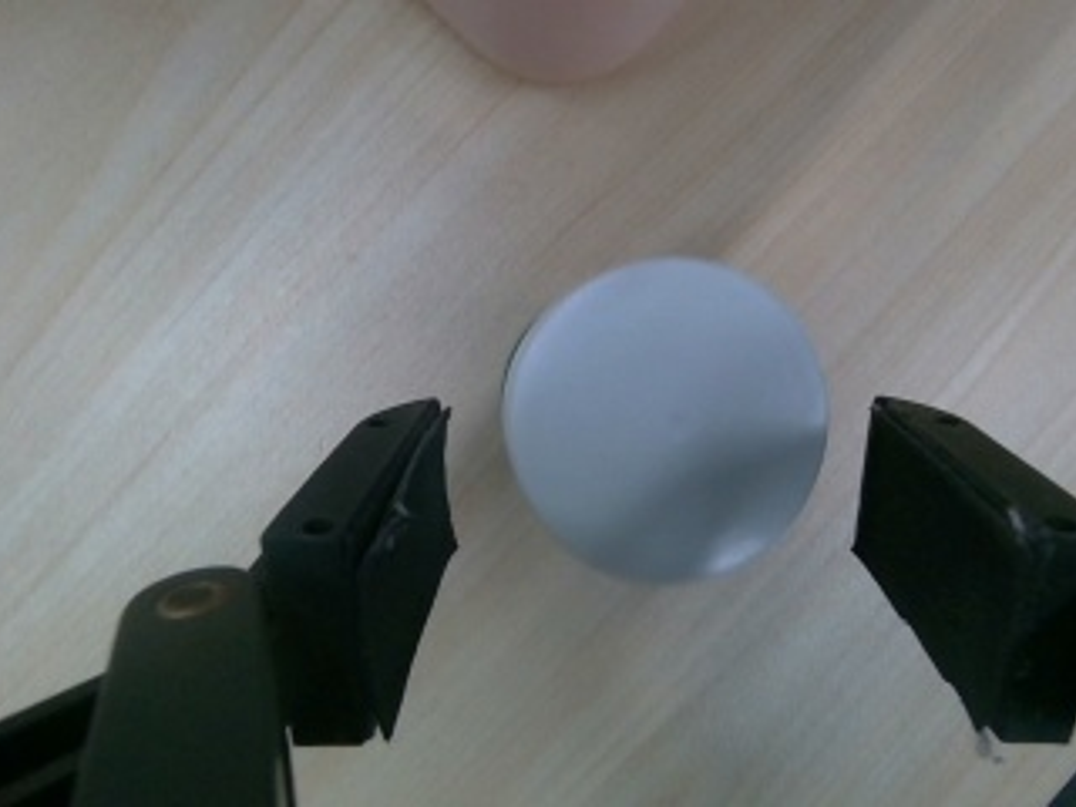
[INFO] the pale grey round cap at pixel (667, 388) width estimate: 48 mm
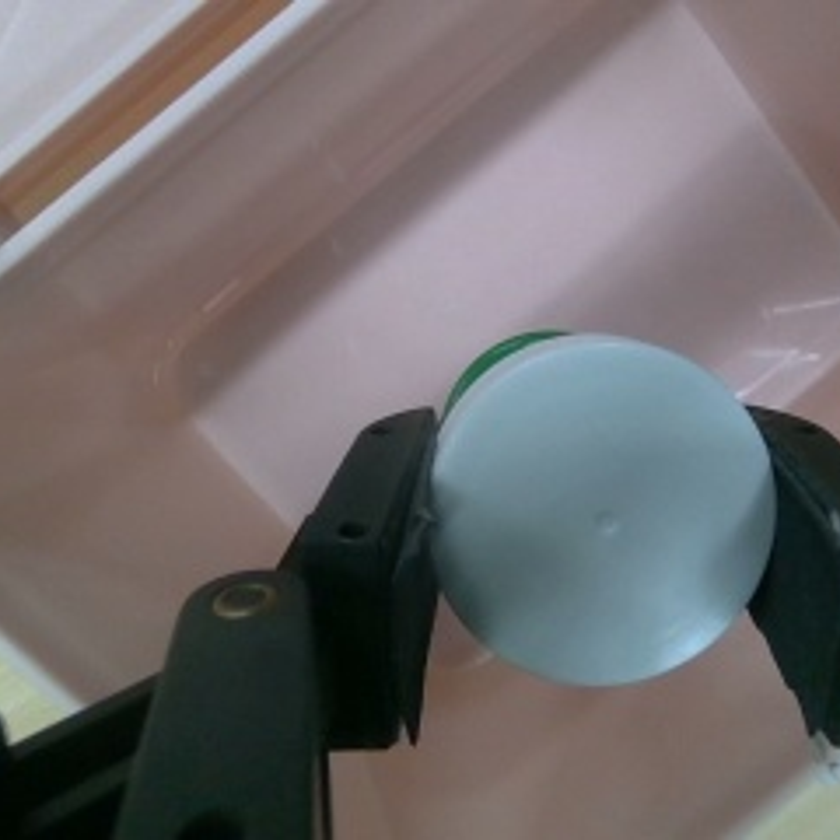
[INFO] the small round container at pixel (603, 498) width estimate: 41 mm
